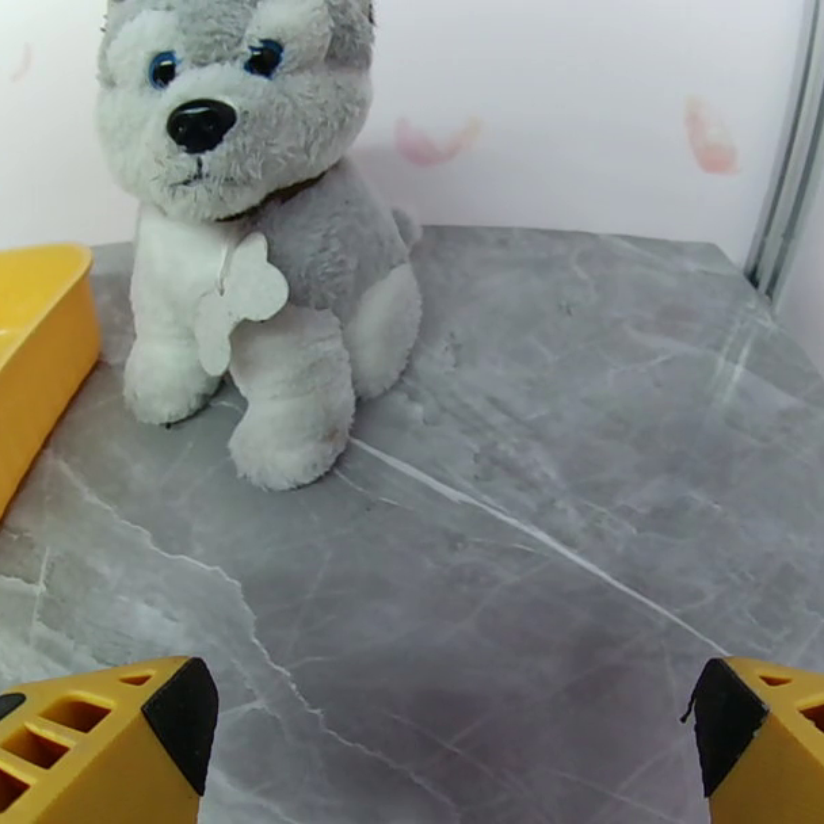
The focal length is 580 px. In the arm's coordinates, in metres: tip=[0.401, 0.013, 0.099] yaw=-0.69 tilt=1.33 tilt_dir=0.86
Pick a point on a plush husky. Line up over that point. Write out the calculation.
Plush husky: at (275, 281)
Spot straight below the gripper: (440, 791)
Error right in the picture ≈ -0.062 m
Error up in the picture ≈ 0.134 m
Picture right, in the arm's axes = (cos(yaw), sin(yaw)) = (cos(-0.69), sin(-0.69)) = (0.771, -0.637)
Picture up, in the arm's axes = (-sin(yaw), cos(yaw)) = (0.637, 0.771)
Move = error right * picture right + error up * picture up = -0.062 * (0.771, -0.637) + 0.134 * (0.637, 0.771) = (0.038, 0.143) m
Target = tip + move = (0.401, 0.013) + (0.038, 0.143) = (0.439, 0.156) m
Distance to move = sqrt(0.038^2 + 0.143^2) = 0.148 m
Lined up to begin with (within 0.02 m)? 0.148 >= 0.02, so no
